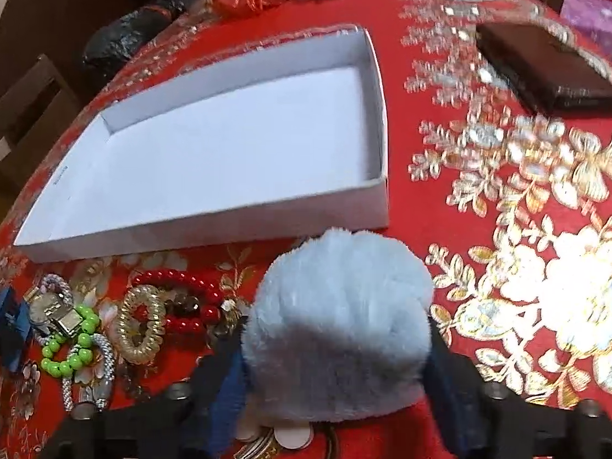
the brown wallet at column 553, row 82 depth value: 19.3 centimeters
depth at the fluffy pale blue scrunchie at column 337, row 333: 9.1 centimeters
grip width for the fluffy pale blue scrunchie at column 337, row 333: 5.5 centimeters
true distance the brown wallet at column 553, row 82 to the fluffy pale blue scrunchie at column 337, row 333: 24.2 centimeters
